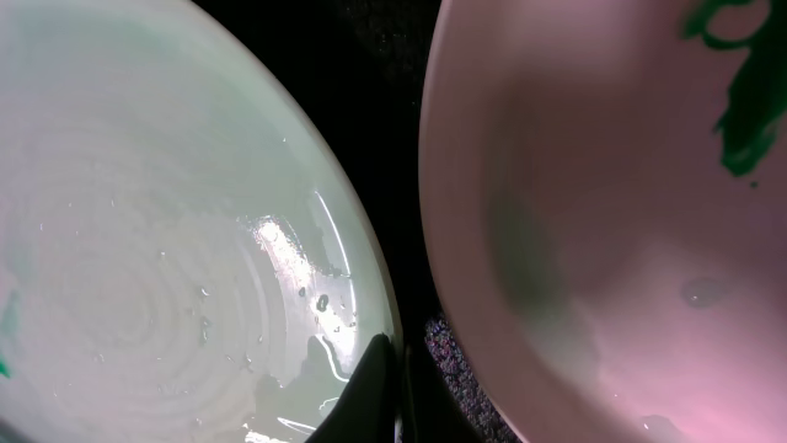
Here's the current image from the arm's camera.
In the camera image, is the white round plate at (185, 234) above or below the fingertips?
above
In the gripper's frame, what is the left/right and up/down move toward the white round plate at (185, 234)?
left: 5.4 cm, up: 2.4 cm
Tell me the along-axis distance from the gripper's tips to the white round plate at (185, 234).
2.2 cm
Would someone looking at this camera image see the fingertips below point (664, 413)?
no
